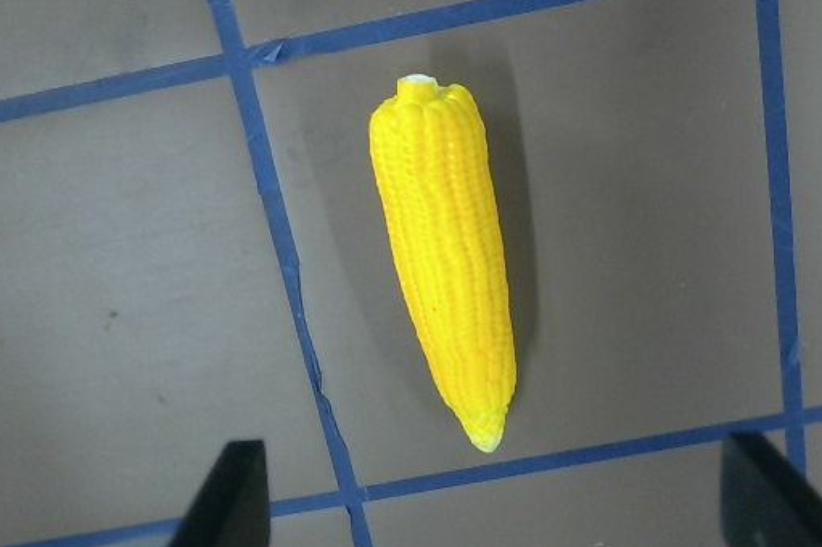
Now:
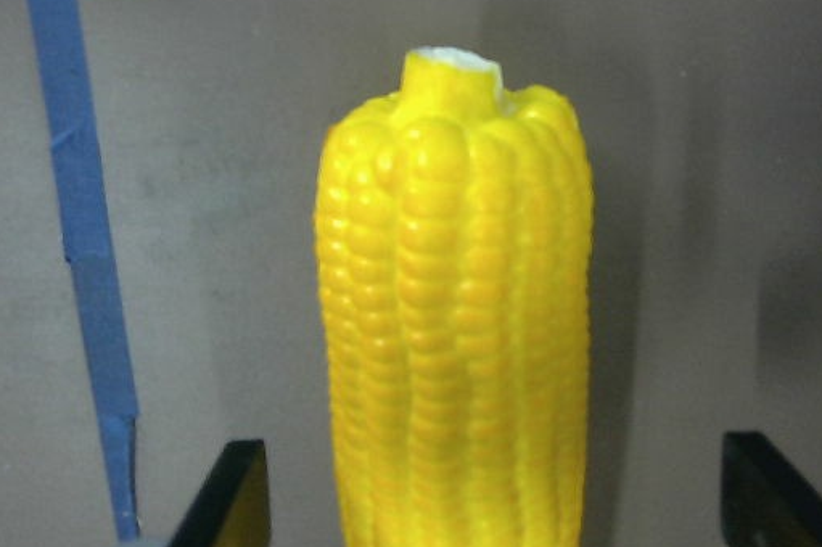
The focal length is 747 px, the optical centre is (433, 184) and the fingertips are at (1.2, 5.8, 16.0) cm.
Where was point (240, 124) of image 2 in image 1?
[330, 119]
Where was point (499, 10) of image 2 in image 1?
[437, 51]
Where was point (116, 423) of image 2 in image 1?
[289, 269]
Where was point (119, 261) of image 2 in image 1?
[283, 190]
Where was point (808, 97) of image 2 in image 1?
[584, 67]
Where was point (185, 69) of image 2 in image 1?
[303, 99]
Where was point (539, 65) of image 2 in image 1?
[458, 73]
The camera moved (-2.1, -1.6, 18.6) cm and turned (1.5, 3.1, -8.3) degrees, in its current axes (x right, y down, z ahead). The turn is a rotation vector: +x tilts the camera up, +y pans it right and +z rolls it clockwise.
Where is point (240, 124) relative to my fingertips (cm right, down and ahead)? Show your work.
Match in image 1: (330, 119)
Lens distortion: small
With the camera's turn undone = (330, 119) rotated by (-1.5, -3.1, 8.3) degrees = (298, 121)
Shift in x = 298 - 240 = 58 px
Pixels from centre = 298 - 433 = -135 px
Depth = (focal length * move right - pixels from centre * move ahead) / shift = (747 * (-2.1) - (-135) * 18.6) / 58 = (-1568.7 - (-2511)) / 58 = 942.3 / 58 = 16.2 cm
Right of the camera = (x - centre x) * depth / focal length = (240 - 433) * 16.2 / 747 = -4.2 cm
Down from the camera = (y - centre y) * depth / focal length = (124 - 184) * 16.2 / 747 = -1.3 cm
Offset = (right, down, depth) - fingertips = (-4.2, -1.3, 16.2) - (1.2, 5.8, 16.0) = (-5.4, -7.1, 0.2) cm
Between the fingers? no
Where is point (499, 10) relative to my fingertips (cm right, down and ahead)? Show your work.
Match in image 1: (437, 51)
Lens distortion: small
With the camera's turn undone = (437, 51) rotated by (-1.5, -3.1, 8.3) degrees = (414, 70)
Shift in x = 414 - 499 = -85 px
Pixels from centre = 414 - 433 = -19 px
Depth = (focal length * move right - pixels from centre * move ahead) / shift = (747 * (-2.1) - (-19) * 18.6) / (-85) = (-1568.7 - (-353.4)) / (-85) = -1215.3 / (-85) = 14.3 cm
Right of the camera = (x - centre x) * depth / focal length = (499 - 433) * 14.3 / 747 = 1.3 cm
Down from the camera = (y - centre y) * depth / focal length = (10 - 184) * 14.3 / 747 = -3.3 cm
Offset = (right, down, depth) - fingertips = (1.3, -3.3, 14.3) - (1.2, 5.8, 16.0) = (0.1, -9.1, -1.7) cm
Between the fingers? no
